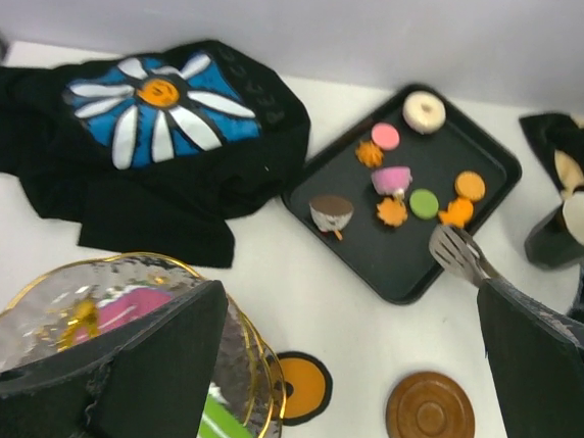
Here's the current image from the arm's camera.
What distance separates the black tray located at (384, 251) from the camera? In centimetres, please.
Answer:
60.8
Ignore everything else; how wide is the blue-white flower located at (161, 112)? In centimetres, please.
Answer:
17.7
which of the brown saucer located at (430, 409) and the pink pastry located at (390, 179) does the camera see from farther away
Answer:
pink pastry
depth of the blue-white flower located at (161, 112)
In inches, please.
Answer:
20.2
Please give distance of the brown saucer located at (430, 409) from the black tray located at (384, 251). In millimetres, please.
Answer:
209
